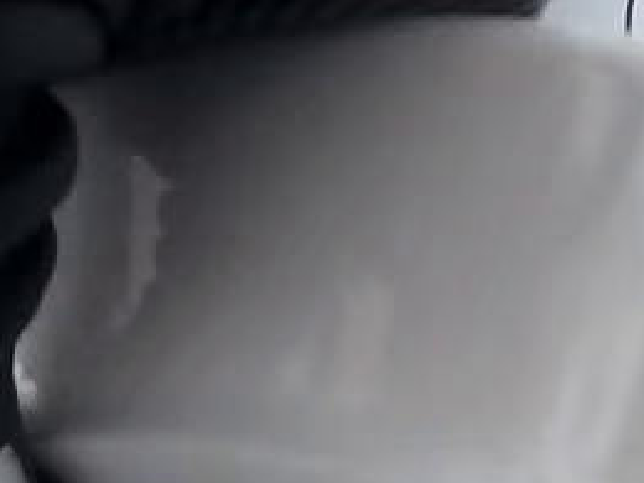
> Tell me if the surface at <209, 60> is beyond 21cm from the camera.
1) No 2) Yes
1
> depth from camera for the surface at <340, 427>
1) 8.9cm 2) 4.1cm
1
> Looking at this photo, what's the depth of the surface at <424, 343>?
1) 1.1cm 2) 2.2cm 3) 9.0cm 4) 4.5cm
3
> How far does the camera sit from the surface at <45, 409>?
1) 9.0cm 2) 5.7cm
1
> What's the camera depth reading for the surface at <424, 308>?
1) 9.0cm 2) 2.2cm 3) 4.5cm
1
